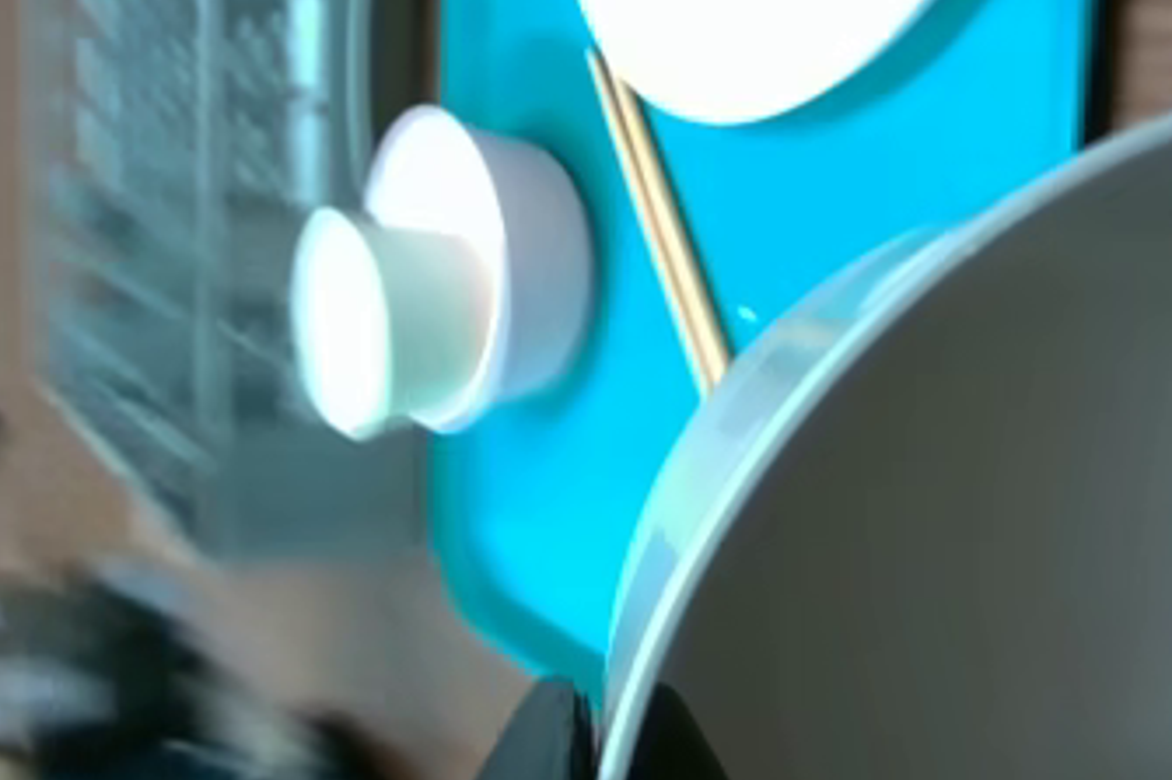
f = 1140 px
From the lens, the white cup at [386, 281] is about 376 mm away.
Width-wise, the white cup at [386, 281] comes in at 66 mm.
